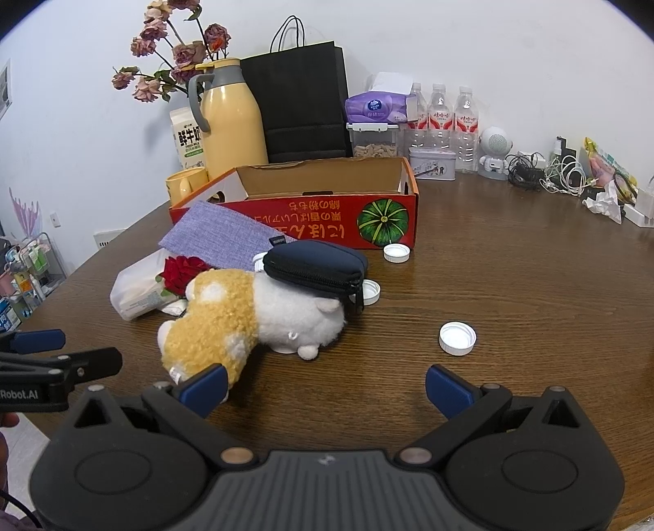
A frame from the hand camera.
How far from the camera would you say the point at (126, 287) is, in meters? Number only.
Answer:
0.273
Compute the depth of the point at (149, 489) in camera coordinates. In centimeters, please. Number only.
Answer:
4.0
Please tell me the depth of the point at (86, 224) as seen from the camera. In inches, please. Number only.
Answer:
43.3
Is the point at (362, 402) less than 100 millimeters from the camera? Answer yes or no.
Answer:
No.
